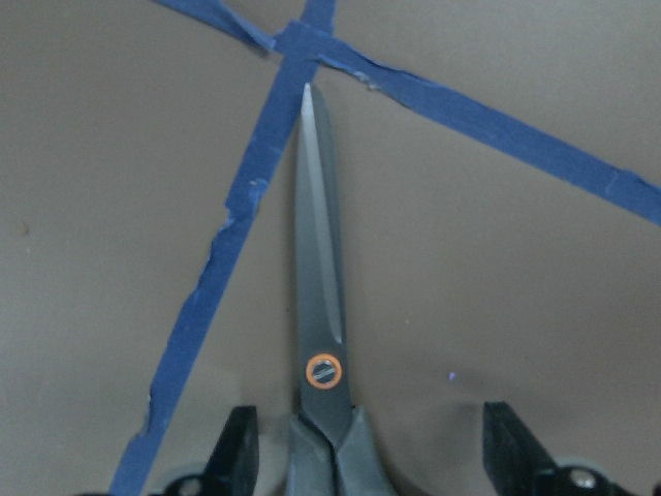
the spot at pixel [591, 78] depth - 5.5 inches
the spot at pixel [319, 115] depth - 5.3 inches
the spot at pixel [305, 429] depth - 5.8 inches
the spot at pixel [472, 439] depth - 6.2 inches
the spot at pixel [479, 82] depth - 5.4 inches
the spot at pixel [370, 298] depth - 5.8 inches
